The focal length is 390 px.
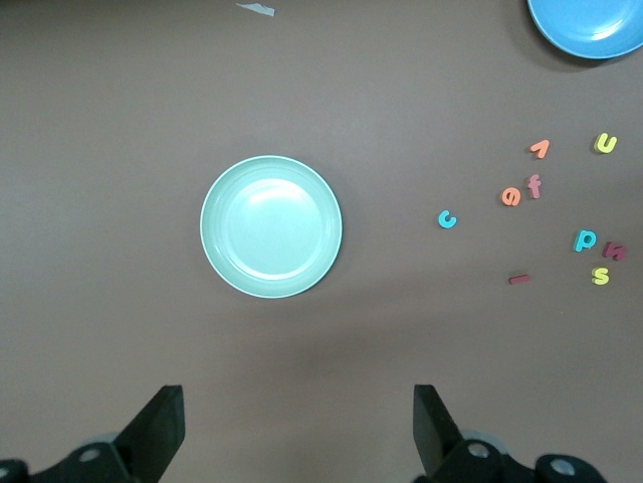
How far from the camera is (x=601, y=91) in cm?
53.4

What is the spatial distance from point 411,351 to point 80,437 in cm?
53.0

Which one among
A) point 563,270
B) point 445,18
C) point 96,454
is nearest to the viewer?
point 96,454

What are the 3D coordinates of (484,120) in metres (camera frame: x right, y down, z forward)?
(0.224, -0.175, 0.541)

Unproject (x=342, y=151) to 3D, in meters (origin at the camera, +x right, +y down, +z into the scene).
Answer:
(0.025, -0.133, 0.550)

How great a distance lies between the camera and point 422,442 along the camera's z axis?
13.6 centimetres

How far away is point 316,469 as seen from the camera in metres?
0.60

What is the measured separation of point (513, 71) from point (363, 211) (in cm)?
28.3

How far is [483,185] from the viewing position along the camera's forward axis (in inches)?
21.71

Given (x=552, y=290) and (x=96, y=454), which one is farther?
(x=552, y=290)

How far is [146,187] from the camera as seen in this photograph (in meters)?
0.56

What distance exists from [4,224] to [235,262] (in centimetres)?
34.8

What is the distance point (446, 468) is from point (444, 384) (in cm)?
53.0

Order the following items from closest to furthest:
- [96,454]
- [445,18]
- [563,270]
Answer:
[96,454], [445,18], [563,270]

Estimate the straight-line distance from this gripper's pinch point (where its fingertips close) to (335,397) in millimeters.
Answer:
457

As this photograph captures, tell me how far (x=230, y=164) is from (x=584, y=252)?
0.53 meters

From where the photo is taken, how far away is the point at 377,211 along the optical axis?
55.8 cm

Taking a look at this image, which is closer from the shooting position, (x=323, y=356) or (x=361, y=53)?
(x=361, y=53)

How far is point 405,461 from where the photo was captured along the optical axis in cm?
59.8

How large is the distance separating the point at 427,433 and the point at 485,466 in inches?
1.30

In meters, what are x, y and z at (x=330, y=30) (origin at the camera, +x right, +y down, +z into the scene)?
(0.007, -0.295, 0.532)

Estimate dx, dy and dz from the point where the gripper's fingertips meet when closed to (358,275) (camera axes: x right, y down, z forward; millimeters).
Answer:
(59, -20, 404)

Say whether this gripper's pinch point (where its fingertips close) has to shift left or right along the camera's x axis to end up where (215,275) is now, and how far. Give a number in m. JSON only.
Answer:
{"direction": "left", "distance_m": 0.150}

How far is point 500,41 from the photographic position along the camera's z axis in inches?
20.84

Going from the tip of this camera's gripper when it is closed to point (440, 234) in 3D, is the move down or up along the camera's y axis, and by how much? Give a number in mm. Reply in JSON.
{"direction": "up", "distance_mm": 78}

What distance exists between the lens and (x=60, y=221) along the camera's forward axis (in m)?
0.57

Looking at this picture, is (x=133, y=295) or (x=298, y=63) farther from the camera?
(x=133, y=295)
